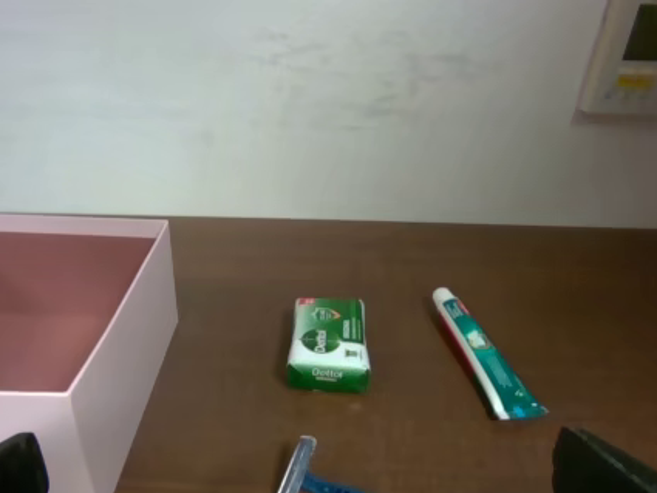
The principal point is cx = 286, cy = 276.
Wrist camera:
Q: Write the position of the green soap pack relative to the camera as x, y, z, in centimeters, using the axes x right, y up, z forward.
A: 3.0, -5.6, 34.7
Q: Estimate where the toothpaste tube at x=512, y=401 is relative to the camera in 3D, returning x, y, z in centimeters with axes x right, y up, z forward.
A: 15.3, -8.4, 33.7
